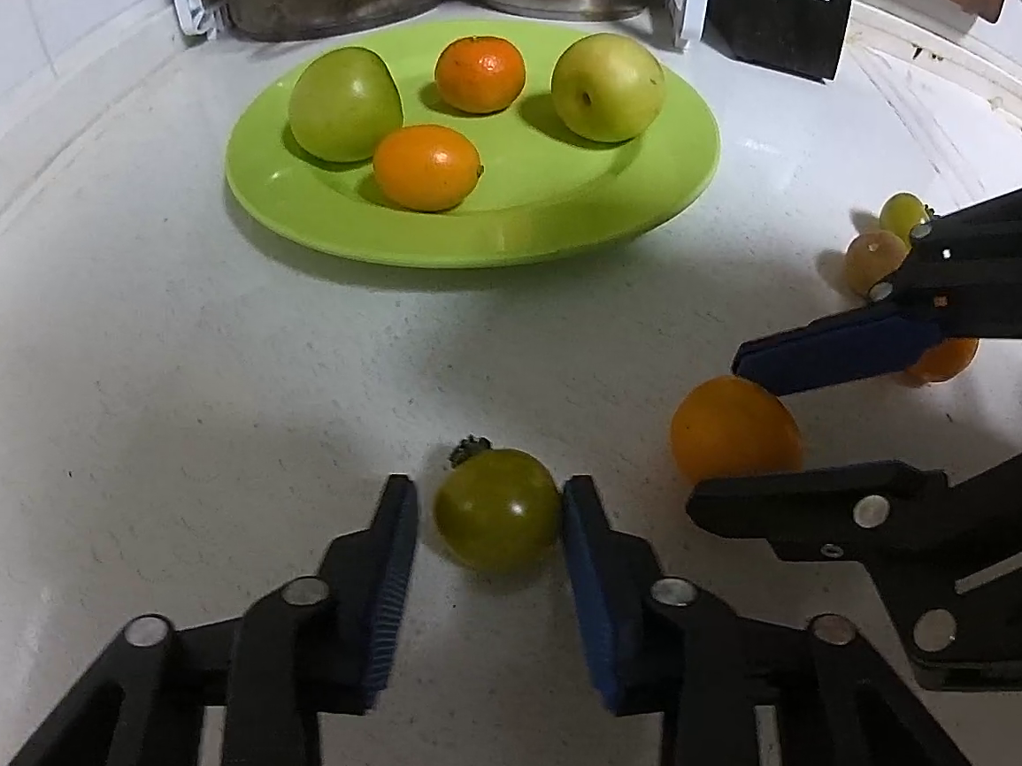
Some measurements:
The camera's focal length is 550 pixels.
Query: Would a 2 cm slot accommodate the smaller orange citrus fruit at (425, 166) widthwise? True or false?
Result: False.
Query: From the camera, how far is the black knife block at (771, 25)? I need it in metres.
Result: 0.288 m.
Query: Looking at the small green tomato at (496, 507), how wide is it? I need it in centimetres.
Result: 2.8 cm.
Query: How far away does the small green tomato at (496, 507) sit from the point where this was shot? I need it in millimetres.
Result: 110 mm.
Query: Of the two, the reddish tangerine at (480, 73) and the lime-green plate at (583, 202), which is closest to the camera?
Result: The lime-green plate.
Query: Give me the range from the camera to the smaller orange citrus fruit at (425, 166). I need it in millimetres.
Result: 179 mm.
